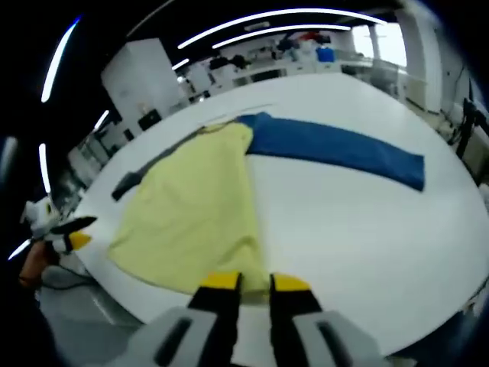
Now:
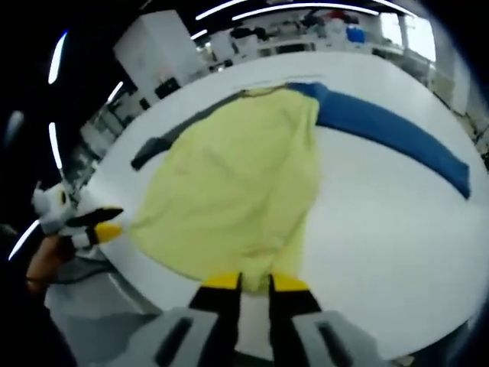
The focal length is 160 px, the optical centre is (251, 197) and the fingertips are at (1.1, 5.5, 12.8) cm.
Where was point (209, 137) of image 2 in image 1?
[169, 173]
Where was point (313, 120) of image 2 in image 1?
[244, 151]
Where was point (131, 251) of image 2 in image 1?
[111, 267]
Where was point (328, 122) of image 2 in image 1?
[259, 150]
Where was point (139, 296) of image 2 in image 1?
[120, 309]
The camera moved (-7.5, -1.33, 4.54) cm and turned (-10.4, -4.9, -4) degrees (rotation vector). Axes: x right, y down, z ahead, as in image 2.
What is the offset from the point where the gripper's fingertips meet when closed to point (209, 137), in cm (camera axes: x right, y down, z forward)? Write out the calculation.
Same point in image 1: (169, 173)
Lens distortion: too large to triangulate
Estimated depth ≈ 28.2 cm
Right of the camera ≈ -7.9 cm
Down from the camera ≈ -11.5 cm
Offset = (right, down, depth) - fingertips = (-7.9, -11.5, 28.2) - (1.1, 5.5, 12.8) = (-9.0, -17.0, 15.4) cm
Between the fingers? no
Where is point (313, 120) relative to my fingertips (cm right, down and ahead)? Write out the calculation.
Same point in image 1: (244, 151)
Lens distortion: too large to triangulate
Estimated depth ≈ 20.1 cm
Right of the camera ≈ 9.0 cm
Down from the camera ≈ -11.2 cm
Offset = (right, down, depth) - fingertips = (9.0, -11.2, 20.1) - (1.1, 5.5, 12.8) = (7.9, -16.7, 7.3) cm
Between the fingers? no
